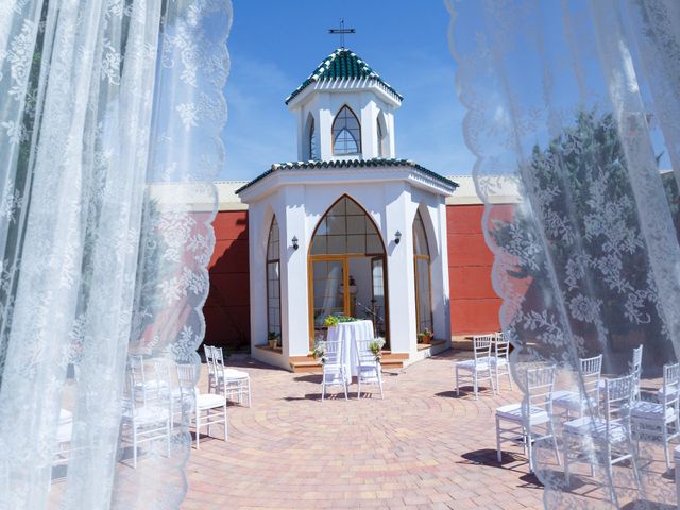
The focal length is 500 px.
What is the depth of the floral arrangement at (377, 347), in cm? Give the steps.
Opposite edges: (381, 337), (376, 360)
Physical size: about 38.5 cm
Size in the image = sqrt((381 - 376)^2 + (360 - 337)^2) = 24 px
Distance from the camera = focal length * physical size / size in the image = 500 * 38.5 / 24 = 802.1 cm
